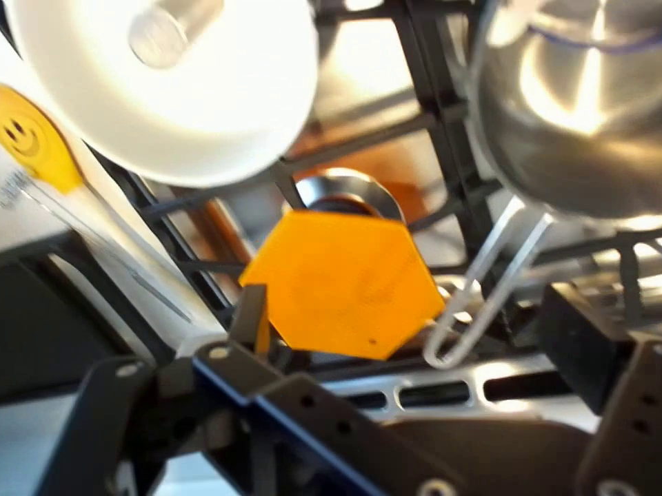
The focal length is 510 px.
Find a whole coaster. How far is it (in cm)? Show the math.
Location: (348, 286)
Opposite edges: (245, 270), (441, 297)
Size in pixels = √((441 - 245)² + (297 - 270)²) = 198 px
True size ≈ 18.1 cm
Depth = focal length · true size / size in pixels = 510 · 18.1 / 198 = 46.6 cm
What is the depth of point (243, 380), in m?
0.106
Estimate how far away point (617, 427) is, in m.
0.084
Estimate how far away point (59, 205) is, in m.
0.511
